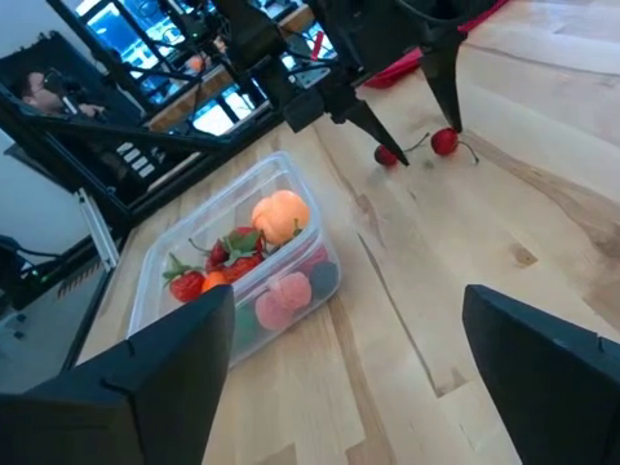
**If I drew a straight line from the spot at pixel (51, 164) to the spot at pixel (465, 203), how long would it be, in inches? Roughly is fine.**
Around 25 inches.

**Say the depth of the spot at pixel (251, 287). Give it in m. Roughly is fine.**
0.30 metres, roughly.

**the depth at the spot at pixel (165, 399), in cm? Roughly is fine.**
It's roughly 7 centimetres from the lens.

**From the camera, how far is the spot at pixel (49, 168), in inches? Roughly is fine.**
Approximately 26 inches.

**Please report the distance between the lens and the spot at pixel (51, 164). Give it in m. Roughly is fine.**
It's about 0.67 metres away.

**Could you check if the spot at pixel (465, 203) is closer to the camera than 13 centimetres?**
No

